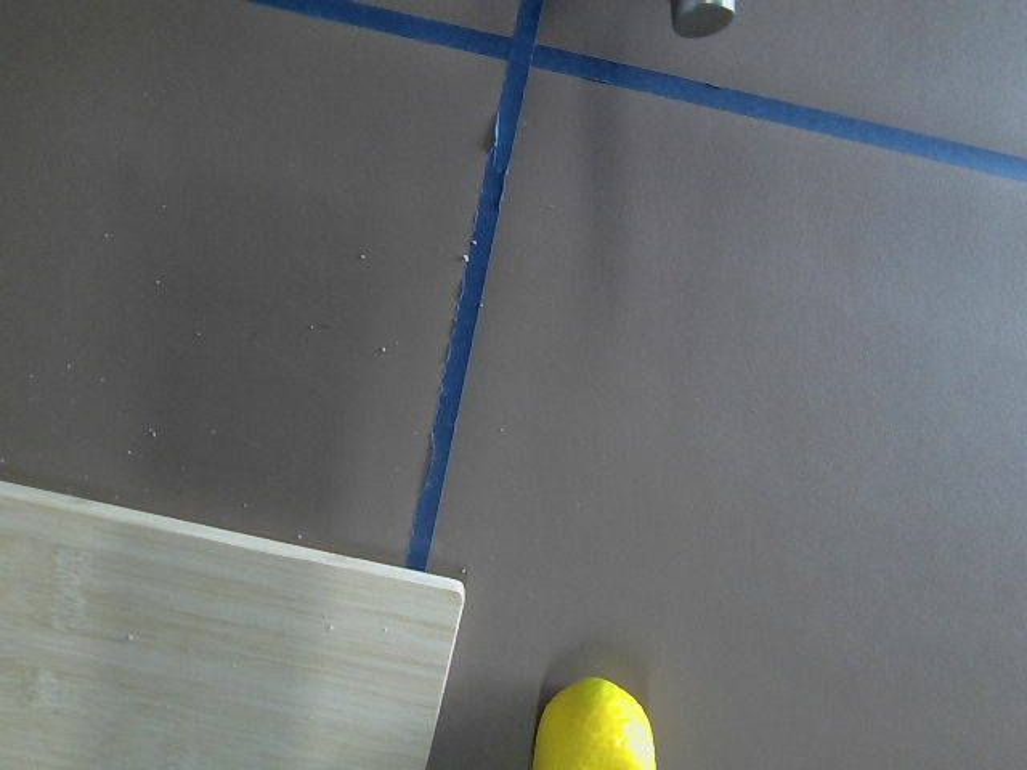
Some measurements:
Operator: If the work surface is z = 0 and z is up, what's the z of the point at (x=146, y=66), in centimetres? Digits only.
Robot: 0.0
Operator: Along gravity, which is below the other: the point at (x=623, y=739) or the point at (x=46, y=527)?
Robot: point at (x=46, y=527)
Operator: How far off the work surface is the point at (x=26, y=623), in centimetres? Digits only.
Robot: 1.8
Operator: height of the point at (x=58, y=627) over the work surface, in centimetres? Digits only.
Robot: 1.7
